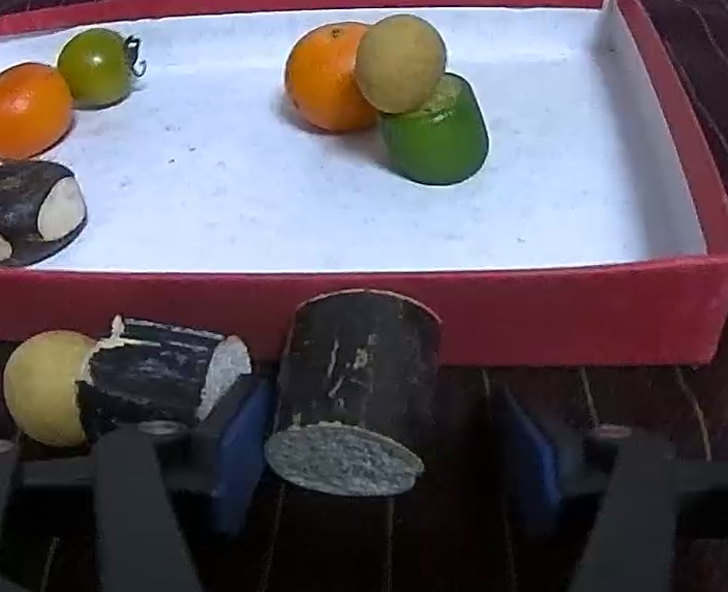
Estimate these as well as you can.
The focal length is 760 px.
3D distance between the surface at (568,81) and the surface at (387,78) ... 103 mm
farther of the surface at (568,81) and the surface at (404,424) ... the surface at (568,81)
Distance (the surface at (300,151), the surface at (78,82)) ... 112 mm
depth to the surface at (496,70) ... 299 mm
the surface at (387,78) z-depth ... 217 mm
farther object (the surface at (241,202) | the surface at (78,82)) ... the surface at (78,82)
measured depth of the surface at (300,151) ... 267 mm
